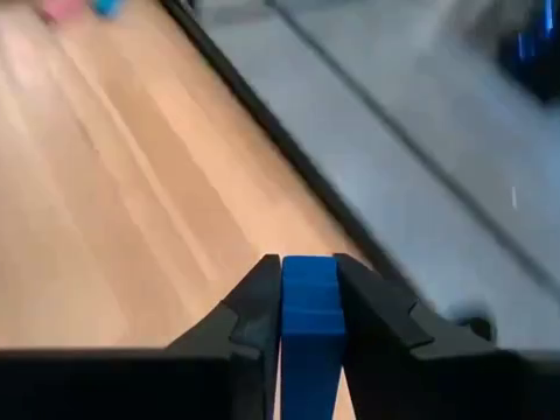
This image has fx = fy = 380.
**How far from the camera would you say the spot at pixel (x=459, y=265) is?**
Depth: 160 cm.

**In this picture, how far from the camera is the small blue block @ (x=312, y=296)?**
The camera is 9 cm from the small blue block @ (x=312, y=296).

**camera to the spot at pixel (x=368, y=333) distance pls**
I'd estimate 8 cm.

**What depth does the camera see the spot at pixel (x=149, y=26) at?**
That's 54 cm.

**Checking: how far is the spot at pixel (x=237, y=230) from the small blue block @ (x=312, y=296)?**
It's about 32 cm.

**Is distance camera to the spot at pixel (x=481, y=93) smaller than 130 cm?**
no

